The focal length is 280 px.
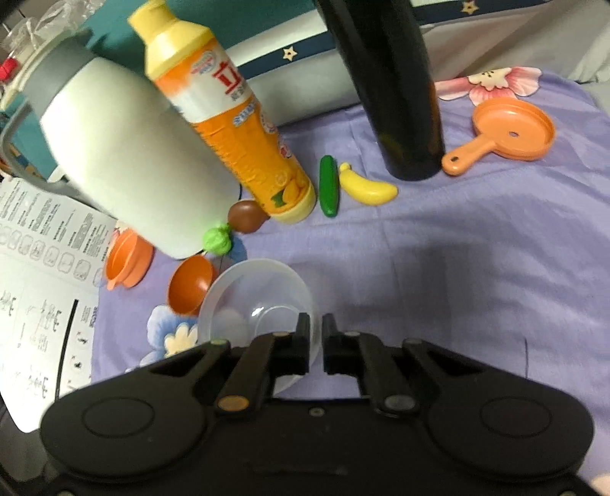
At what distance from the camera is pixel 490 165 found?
0.22 m

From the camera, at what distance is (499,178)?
209 millimetres

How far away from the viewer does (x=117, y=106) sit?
7.43 inches

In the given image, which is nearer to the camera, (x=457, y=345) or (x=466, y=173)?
(x=457, y=345)

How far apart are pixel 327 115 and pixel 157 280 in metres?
0.32

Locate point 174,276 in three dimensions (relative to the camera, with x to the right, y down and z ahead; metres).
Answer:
(-0.151, 0.026, 0.276)

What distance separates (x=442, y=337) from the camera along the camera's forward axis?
7.10 inches

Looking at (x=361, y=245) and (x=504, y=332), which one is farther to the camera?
(x=361, y=245)

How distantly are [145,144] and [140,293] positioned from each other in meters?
0.23

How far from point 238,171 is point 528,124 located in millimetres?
300

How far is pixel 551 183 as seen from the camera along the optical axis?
183 millimetres

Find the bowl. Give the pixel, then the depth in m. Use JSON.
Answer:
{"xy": [256, 301], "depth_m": 0.187}

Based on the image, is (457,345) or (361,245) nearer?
(457,345)

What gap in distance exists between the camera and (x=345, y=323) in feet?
0.71

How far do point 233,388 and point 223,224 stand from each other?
281 mm

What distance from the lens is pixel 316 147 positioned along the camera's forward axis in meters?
0.33

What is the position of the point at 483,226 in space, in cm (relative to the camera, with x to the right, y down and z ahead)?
(13.6, -2.1, 20.1)

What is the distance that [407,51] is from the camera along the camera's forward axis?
15.2cm
